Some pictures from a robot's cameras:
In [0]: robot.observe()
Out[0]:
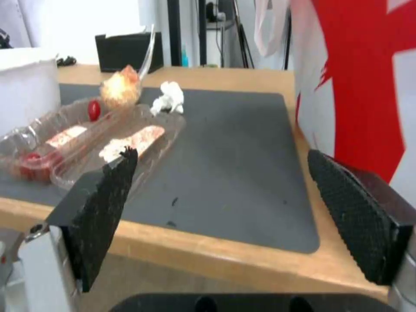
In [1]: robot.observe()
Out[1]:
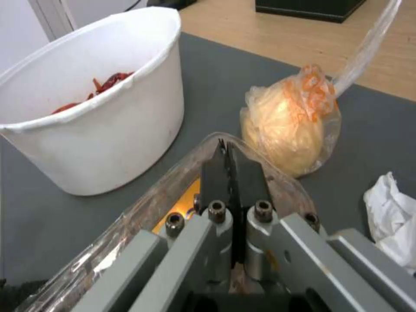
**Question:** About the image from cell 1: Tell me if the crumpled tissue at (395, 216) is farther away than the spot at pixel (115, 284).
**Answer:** Yes.

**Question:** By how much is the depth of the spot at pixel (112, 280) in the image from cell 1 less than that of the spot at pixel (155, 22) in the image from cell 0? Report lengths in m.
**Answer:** 0.906 m.

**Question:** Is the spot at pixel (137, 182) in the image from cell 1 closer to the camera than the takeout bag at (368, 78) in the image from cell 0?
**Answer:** No.

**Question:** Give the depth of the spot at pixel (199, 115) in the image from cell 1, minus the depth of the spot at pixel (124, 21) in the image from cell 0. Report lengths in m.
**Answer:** -0.562 m.

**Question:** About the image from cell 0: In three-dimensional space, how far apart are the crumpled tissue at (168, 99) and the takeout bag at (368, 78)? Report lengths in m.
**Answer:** 0.349 m.

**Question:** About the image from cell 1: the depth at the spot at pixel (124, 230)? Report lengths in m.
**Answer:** 0.211 m.

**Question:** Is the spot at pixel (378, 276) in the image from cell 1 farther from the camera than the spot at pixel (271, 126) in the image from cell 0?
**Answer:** No.

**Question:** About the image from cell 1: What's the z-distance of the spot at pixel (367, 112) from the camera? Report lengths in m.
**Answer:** 0.232 m.

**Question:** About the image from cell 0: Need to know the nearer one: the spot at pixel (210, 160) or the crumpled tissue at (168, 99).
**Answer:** The spot at pixel (210, 160).

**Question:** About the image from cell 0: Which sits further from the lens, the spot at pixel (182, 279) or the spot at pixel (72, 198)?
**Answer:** The spot at pixel (182, 279).

